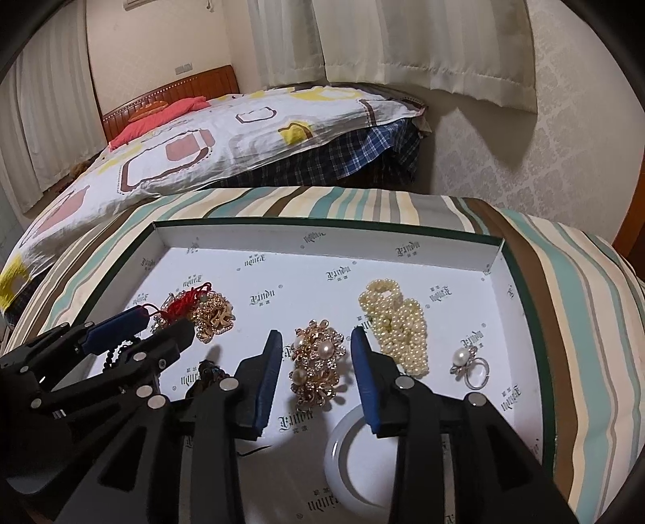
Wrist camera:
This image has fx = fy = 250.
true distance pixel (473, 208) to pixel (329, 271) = 8.2 inches.
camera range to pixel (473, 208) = 9.8 inches.
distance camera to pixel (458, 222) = 8.2 inches.
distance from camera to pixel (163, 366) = 3.9 inches.
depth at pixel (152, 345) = 4.1 inches.
